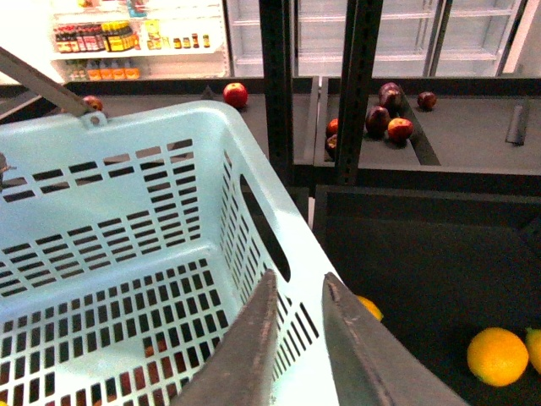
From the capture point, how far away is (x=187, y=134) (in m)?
0.323

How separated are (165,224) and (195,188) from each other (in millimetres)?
54

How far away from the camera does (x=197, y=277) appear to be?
0.408 meters

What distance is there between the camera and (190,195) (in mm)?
369

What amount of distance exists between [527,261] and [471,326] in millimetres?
239

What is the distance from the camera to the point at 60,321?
1.197ft

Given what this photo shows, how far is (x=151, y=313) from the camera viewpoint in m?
0.377

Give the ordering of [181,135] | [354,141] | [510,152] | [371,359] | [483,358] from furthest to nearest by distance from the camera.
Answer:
1. [510,152]
2. [354,141]
3. [483,358]
4. [181,135]
5. [371,359]

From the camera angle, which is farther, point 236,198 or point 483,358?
point 483,358

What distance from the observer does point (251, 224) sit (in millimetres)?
292

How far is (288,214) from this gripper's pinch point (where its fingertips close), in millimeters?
135

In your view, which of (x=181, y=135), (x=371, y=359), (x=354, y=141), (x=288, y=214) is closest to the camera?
(x=371, y=359)

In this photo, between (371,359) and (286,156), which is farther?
(286,156)

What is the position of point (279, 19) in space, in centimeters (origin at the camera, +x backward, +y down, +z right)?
(-60.7, -34.1, 1.5)

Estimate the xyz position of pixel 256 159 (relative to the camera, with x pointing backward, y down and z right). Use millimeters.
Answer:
(-272, -38, -12)

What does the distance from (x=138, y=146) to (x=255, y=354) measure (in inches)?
11.27

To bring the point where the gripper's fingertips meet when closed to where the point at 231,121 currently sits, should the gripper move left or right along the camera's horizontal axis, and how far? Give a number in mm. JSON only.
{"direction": "left", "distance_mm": 44}

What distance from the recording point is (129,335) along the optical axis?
1.178 ft

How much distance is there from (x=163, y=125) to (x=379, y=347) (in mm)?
289

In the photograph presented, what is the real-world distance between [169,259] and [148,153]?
145 millimetres

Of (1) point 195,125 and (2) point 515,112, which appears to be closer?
(1) point 195,125

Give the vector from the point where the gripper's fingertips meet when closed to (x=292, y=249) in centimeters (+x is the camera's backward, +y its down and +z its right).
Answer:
(-11.7, 0.5, 0.6)

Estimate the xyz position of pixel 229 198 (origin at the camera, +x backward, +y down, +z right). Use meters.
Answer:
(-0.334, -0.009, -0.041)

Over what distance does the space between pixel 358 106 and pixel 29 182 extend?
578 millimetres

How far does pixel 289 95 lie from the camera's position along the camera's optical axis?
708 millimetres

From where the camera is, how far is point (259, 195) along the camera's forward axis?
0.852 feet

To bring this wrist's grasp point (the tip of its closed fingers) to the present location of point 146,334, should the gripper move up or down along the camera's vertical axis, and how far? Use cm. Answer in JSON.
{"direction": "down", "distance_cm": 11.4}
